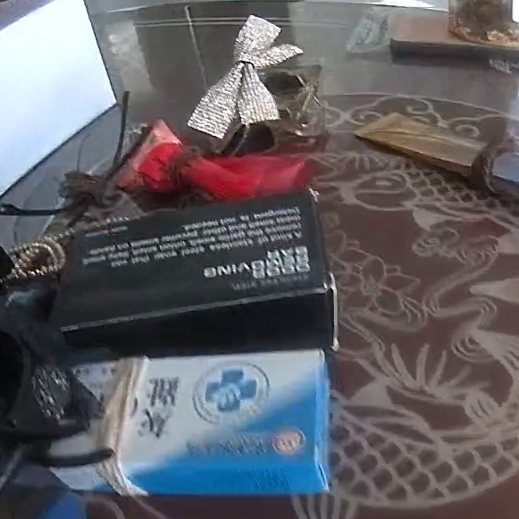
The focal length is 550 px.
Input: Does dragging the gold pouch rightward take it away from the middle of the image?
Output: Yes
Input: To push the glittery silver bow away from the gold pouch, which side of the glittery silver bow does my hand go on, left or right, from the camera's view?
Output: Right
